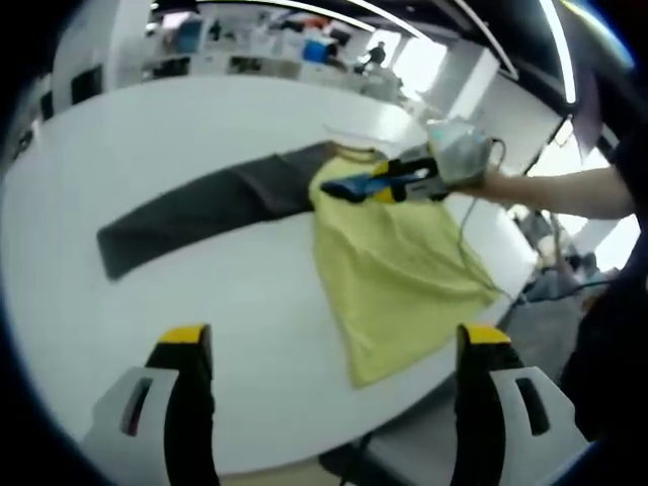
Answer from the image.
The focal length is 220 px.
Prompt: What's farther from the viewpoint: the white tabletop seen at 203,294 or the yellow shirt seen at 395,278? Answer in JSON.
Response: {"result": "yellow shirt"}

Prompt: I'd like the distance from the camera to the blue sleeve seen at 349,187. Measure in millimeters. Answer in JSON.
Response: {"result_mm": 335}

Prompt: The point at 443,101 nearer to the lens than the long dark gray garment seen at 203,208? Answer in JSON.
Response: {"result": false}

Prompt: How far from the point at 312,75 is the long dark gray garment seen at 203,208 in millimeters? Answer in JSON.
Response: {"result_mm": 2335}

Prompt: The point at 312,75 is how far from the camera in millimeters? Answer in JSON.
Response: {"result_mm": 1839}

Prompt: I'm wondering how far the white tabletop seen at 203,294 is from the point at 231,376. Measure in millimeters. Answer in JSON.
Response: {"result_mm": 86}

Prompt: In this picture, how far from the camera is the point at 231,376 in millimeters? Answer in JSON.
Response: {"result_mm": 148}

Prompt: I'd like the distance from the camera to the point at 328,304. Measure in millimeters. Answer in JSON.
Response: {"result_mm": 227}

